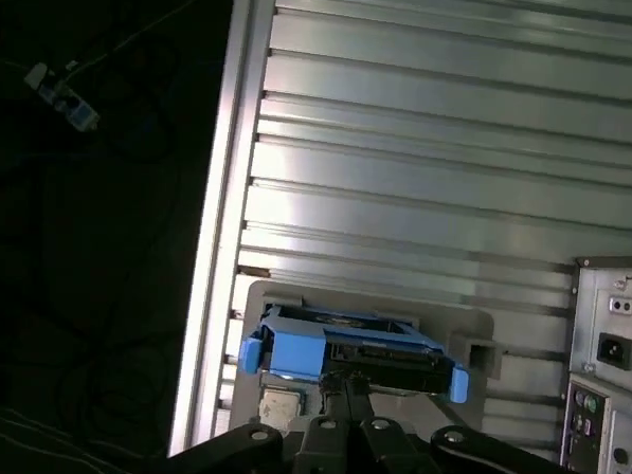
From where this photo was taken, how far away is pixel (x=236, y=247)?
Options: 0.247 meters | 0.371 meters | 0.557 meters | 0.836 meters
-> 0.371 meters
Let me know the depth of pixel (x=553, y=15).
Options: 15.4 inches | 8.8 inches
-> 15.4 inches
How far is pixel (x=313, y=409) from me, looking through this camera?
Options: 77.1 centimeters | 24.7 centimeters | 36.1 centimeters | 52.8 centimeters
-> 36.1 centimeters
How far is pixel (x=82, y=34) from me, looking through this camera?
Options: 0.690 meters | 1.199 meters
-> 1.199 meters
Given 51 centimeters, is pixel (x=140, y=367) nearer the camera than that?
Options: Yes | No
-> No
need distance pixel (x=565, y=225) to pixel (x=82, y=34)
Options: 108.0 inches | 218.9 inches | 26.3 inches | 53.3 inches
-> 53.3 inches
